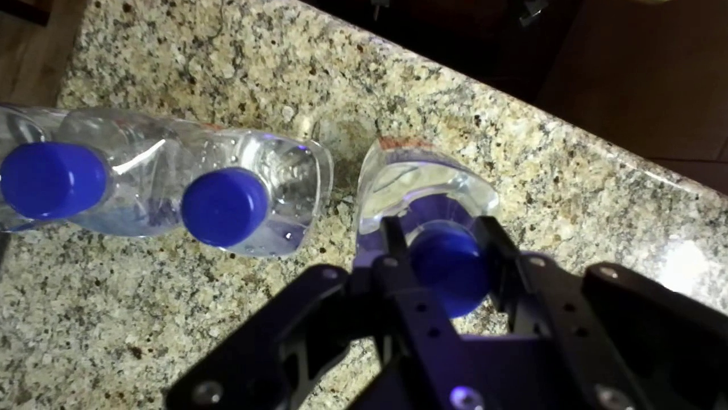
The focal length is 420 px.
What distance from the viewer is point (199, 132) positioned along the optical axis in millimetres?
217

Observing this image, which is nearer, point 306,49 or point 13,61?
point 306,49

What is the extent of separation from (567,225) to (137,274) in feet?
1.181

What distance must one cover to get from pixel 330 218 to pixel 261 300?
9.2cm

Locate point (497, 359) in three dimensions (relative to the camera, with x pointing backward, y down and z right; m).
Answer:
(-0.089, 0.033, 0.028)

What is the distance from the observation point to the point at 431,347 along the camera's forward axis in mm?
83

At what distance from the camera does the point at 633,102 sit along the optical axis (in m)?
0.638

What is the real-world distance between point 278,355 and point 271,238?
118mm

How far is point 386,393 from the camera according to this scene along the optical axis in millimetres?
81

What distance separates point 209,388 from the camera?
0.261 ft

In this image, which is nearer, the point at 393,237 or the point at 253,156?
the point at 393,237

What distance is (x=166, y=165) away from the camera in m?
0.204

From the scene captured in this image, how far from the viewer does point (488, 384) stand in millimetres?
73

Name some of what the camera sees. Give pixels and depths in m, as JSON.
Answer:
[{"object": "blue cap", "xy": [449, 271], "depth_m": 0.151}]

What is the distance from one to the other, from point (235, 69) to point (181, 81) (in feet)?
0.143

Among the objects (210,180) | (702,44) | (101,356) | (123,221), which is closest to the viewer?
(210,180)

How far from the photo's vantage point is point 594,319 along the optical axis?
0.308 ft

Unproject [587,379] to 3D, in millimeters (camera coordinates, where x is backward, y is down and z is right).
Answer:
(-73, 30, 39)
